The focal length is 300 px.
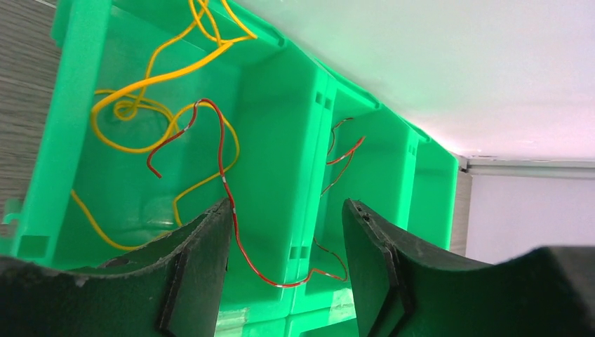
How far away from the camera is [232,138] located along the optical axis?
0.219m

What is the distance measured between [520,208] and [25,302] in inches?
29.79

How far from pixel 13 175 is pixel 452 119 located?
0.418 m

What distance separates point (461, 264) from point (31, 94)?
19.6 cm

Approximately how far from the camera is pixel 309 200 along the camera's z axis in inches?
6.90

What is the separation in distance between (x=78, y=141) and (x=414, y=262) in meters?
0.107

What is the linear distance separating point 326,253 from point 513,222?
0.526m

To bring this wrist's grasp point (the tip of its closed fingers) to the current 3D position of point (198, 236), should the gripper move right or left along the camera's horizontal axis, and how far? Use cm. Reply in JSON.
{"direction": "left", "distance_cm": 2.8}

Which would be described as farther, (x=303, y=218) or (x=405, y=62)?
(x=405, y=62)

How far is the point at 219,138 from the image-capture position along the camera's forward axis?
0.708 ft

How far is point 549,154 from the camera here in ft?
1.664

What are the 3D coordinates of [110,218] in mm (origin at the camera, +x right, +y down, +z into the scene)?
(-107, 28, 171)

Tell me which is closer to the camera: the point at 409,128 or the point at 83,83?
the point at 83,83

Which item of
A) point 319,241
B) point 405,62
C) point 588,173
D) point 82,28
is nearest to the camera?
point 82,28

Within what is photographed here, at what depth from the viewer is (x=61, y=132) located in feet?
0.312

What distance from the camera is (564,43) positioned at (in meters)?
0.198

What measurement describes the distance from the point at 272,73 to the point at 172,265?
0.159 m

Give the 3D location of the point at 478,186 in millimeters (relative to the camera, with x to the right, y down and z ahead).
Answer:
(402, 38, 670)

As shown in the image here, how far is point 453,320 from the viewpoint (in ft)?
0.180

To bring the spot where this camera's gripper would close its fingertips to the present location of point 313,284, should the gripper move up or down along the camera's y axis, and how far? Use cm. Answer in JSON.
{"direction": "down", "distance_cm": 5.6}

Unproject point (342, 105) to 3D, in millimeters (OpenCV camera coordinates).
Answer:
(41, -58, 278)

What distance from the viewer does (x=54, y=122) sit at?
0.094 metres

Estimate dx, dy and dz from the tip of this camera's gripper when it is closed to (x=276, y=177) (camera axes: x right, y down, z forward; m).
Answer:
(-0.009, -0.014, 0.032)

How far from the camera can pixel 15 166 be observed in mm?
146

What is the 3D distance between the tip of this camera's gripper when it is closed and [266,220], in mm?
36

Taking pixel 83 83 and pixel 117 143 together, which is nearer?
pixel 83 83

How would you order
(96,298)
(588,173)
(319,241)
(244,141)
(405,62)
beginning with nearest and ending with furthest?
(96,298)
(244,141)
(405,62)
(319,241)
(588,173)
